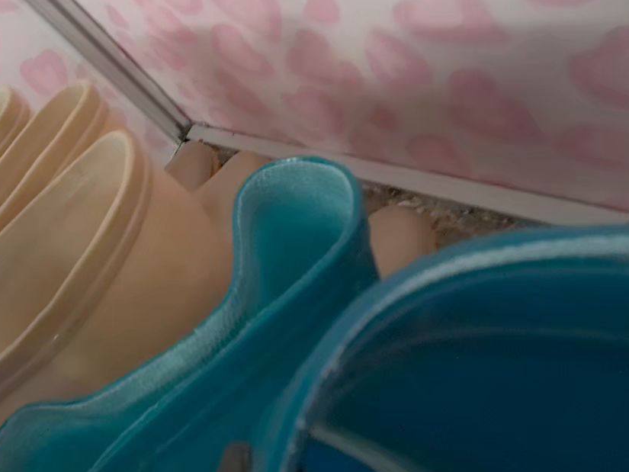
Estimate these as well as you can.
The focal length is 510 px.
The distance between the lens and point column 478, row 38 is 32.1 centimetres.
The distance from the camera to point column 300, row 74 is 45.2 centimetres.
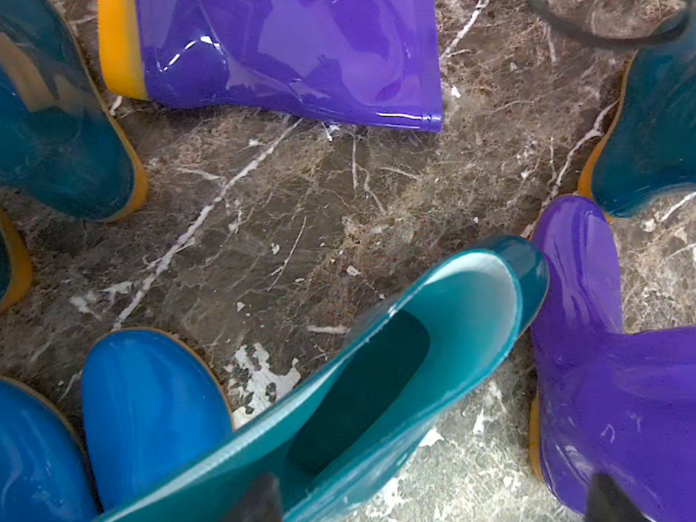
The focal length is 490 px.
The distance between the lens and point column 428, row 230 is 44.0 centimetres.
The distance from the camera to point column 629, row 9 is 47.1 centimetres.
